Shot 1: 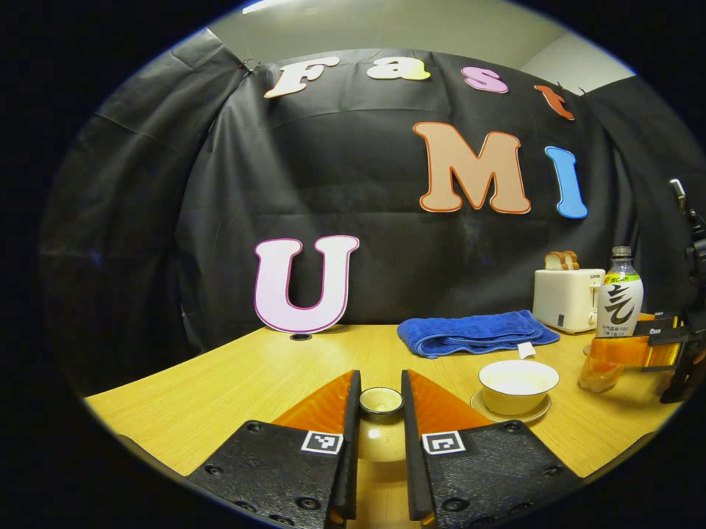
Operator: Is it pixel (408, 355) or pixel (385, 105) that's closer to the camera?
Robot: Pixel (408, 355).
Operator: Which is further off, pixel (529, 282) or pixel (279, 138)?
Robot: Pixel (279, 138).
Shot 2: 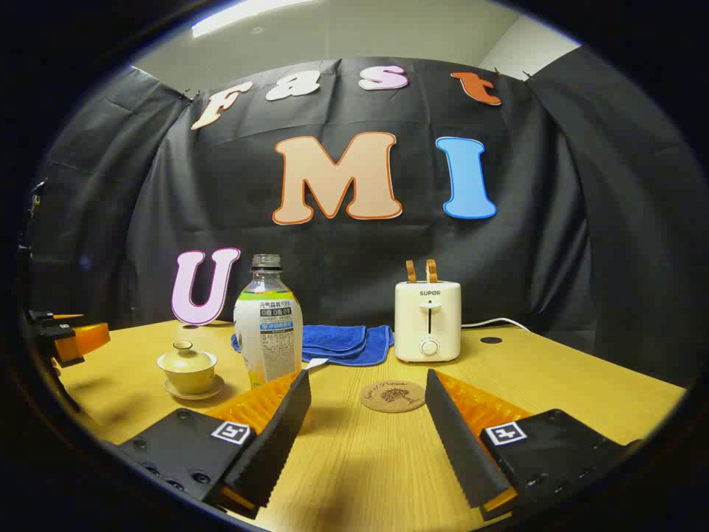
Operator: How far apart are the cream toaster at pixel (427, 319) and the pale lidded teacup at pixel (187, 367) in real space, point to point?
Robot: 415 mm.
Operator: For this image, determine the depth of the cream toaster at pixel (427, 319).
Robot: 419 mm.
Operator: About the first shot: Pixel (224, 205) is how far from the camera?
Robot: 671 mm.
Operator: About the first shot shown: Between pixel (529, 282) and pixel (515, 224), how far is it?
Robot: 221 mm.
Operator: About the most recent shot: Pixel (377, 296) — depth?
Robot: 700 mm.
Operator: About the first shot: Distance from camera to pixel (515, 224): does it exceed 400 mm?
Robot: Yes.
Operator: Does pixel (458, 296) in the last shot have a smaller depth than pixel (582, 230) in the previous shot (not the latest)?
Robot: Yes.
